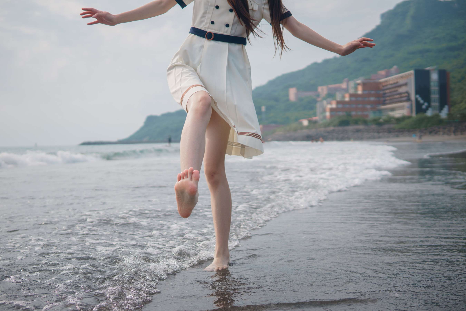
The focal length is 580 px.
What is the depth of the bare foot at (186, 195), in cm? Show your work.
Endpoints: (189, 167), (185, 218)
Actual size ≈ 19.6 cm
Apparent size = √((189 - 185)² + (218 - 167)²) = 51 px
Distance = focal length × actual size / apparent size = 580 × 19.6 / 51 = 222.9 cm
